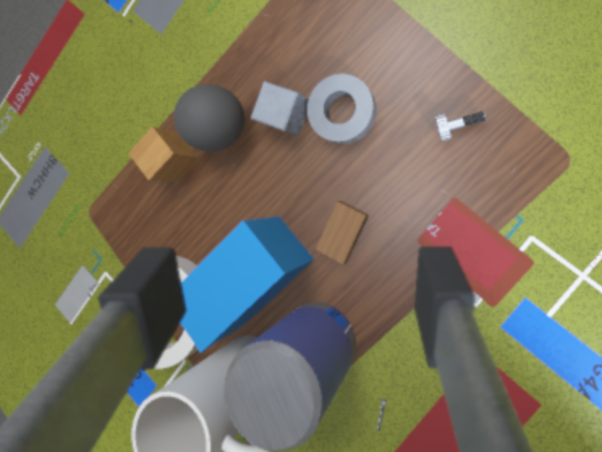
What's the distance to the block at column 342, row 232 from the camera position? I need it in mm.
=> Roughly 352 millimetres.
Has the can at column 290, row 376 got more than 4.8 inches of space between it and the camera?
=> Yes.
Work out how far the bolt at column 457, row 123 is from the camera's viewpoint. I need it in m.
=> Roughly 0.305 metres.
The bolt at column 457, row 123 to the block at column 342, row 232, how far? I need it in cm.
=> Roughly 14.2 centimetres.
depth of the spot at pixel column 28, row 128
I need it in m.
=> Roughly 0.518 metres.
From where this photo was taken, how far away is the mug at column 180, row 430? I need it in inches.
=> Roughly 14.2 inches.
